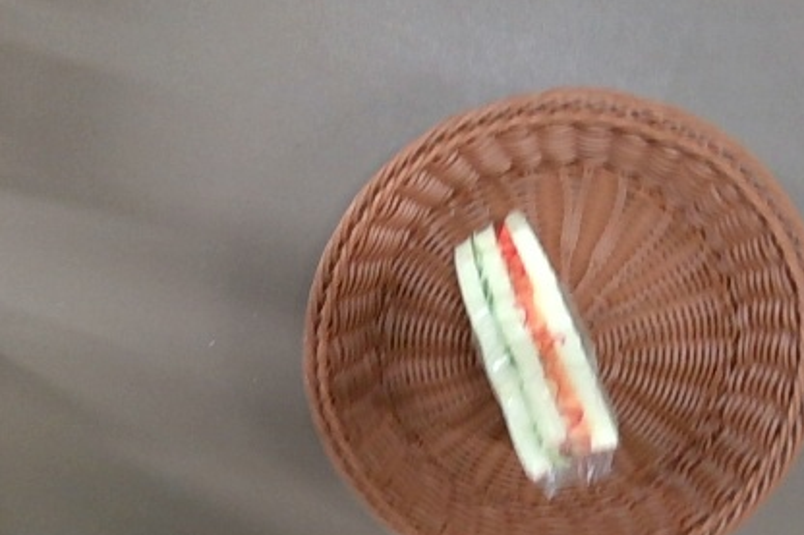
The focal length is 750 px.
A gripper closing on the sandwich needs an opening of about 5 cm.
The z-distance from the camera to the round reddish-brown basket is 47 cm.
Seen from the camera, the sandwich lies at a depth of 38 cm.
